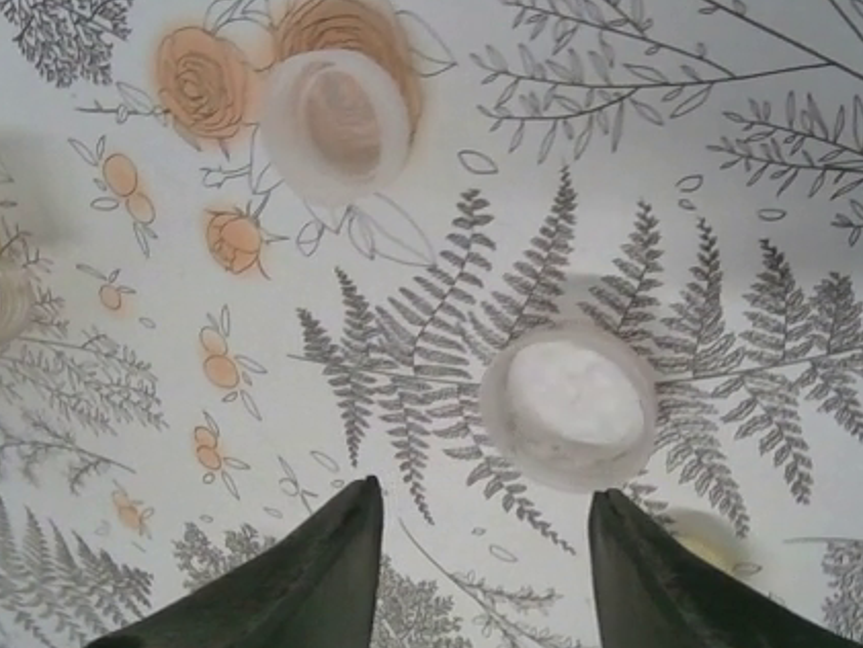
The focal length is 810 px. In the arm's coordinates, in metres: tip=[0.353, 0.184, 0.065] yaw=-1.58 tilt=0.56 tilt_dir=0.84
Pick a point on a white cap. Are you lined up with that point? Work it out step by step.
White cap: at (568, 405)
Spot straight below the gripper: (579, 383)
Error right in the picture ≈ -0.003 m
Error up in the picture ≈ -0.007 m
Picture right, in the arm's axes = (cos(yaw), sin(yaw)) = (cos(-1.58), sin(-1.58)) = (-0.009, -1.000)
Picture up, in the arm's axes = (-sin(yaw), cos(yaw)) = (1.000, -0.009)
Move = error right × picture right + error up × picture up = -0.003 × (-0.009, -1.000) + (-0.007) × (1.000, -0.009) = (-0.007, 0.003) m
Target = tip + move = (0.353, 0.184) + (-0.007, 0.003) = (0.346, 0.187) m
Length of the move = √((-0.007)² + 0.003²) = 0.008 m
Lined up (within 0.02 m)? 0.008 < 0.02, so yes
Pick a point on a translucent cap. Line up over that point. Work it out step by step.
Translucent cap: at (339, 117)
Spot straight below the gripper: (579, 383)
Error right in the picture ≈ -0.060 m
Error up in the picture ≈ 0.055 m
Picture right, in the arm's axes = (cos(yaw), sin(yaw)) = (cos(-1.58), sin(-1.58)) = (-0.009, -1.000)
Picture up, in the arm's axes = (-sin(yaw), cos(yaw)) = (1.000, -0.009)
Move = error right × picture right + error up × picture up = -0.060 × (-0.009, -1.000) + 0.055 × (1.000, -0.009) = (0.056, 0.060) m
Target = tip + move = (0.353, 0.184) + (0.056, 0.060) = (0.409, 0.244) m
Length of the move = √(0.056² + 0.060²) = 0.082 m
Lined up before the move (within 0.02 m)? 0.082 ≥ 0.02, so no
